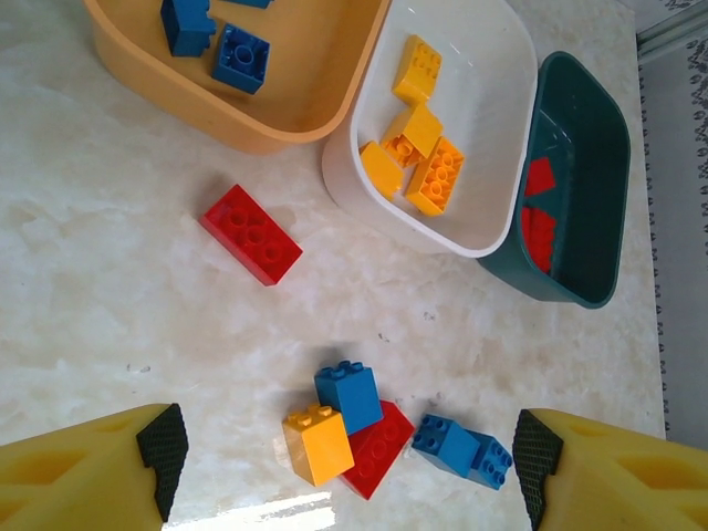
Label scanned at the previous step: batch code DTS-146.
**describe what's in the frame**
A gripper's yellow fingers over a pale marbled surface with loose toy bricks and three containers holding more bricks.

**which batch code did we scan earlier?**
The batch code scanned was DTS-146.

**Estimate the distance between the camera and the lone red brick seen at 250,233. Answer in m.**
0.29 m

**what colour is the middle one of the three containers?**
white

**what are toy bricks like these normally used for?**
building things in play

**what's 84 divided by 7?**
12

